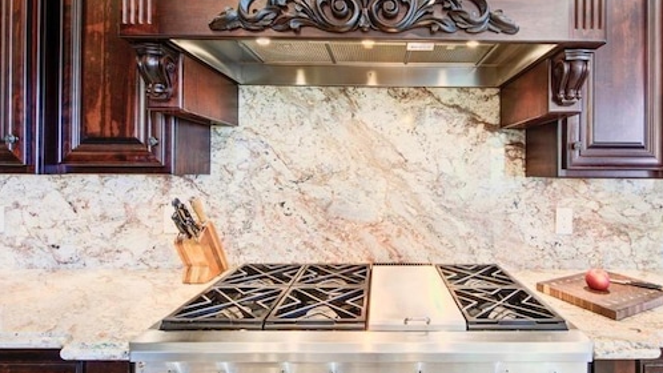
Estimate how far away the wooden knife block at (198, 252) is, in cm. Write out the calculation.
Endpoints: (206, 222), (223, 273)
Physical size ≈ 21.7 cm
Apparent size = √((223 − 206)² + (273 − 222)²) = 54 px
Focal length ≈ 410 px
Distance = focal length × physical size / apparent size = 410 × 21.7 / 54 = 164.8 cm
